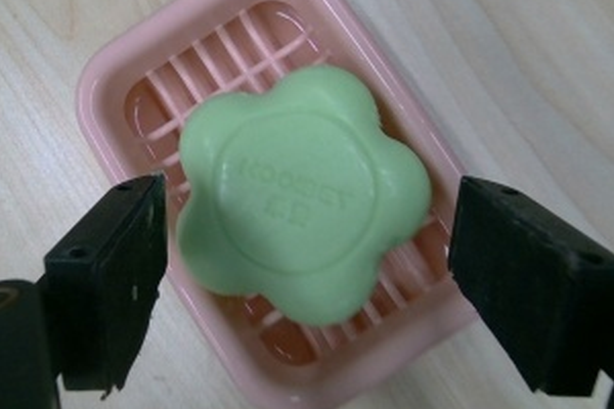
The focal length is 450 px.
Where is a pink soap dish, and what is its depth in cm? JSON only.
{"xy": [265, 21], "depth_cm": 13.8}
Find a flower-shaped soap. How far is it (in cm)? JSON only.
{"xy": [312, 191], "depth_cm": 10.4}
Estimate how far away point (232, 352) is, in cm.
12.2
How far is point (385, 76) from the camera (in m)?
0.12
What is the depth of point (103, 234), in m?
0.07
